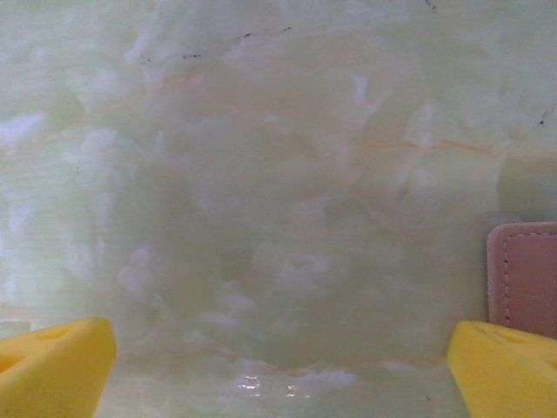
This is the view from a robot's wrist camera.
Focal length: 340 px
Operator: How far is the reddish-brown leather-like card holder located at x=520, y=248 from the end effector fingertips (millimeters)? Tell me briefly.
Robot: About 66 mm.
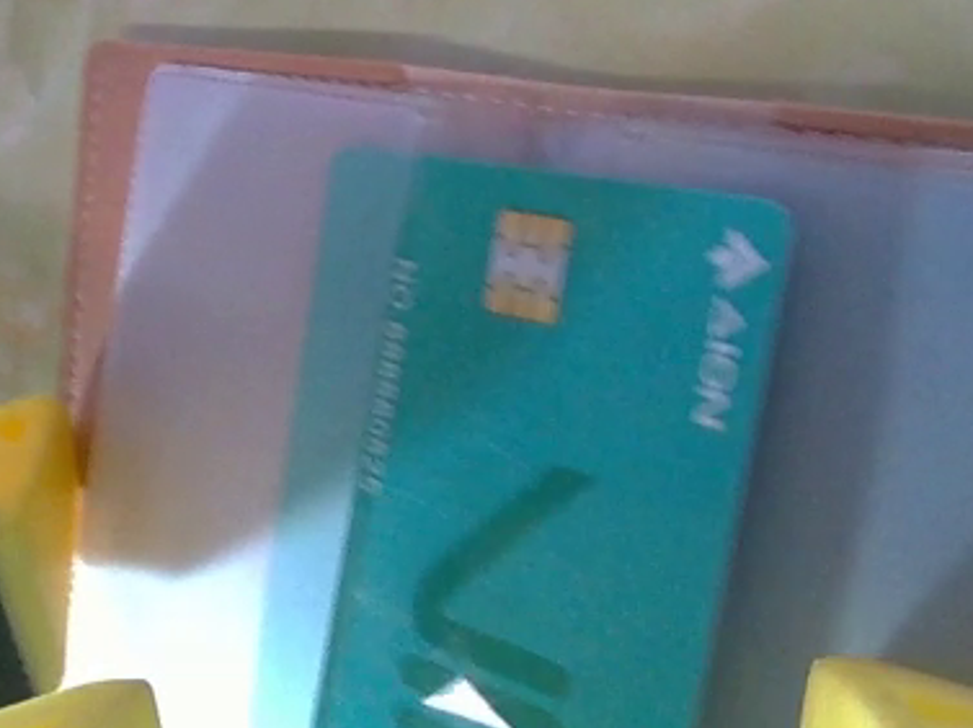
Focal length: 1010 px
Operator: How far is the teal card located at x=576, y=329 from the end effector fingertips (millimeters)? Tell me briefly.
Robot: About 39 mm.
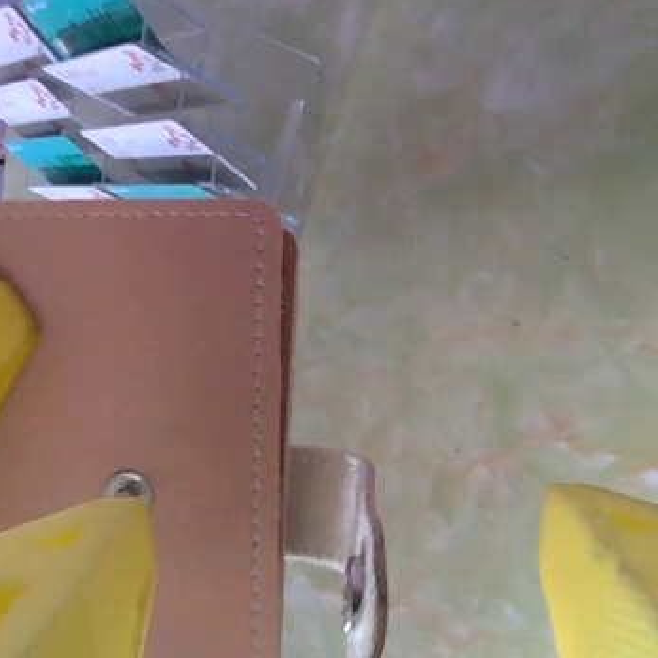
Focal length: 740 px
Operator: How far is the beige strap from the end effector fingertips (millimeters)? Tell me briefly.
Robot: About 40 mm.
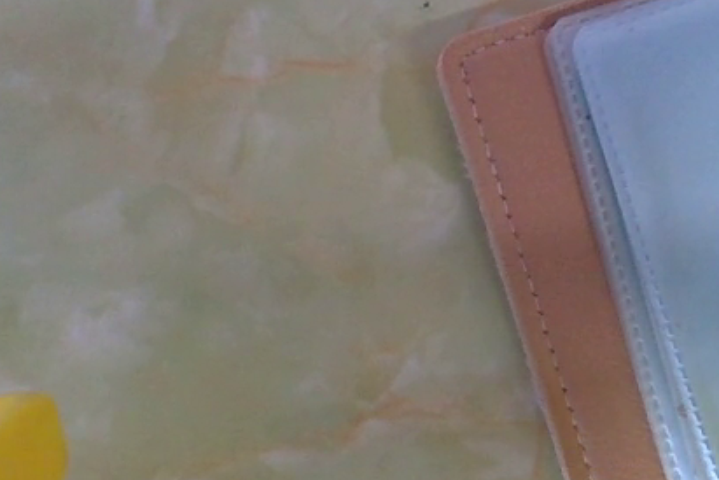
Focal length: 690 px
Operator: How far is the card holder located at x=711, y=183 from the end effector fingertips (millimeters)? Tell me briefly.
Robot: About 54 mm.
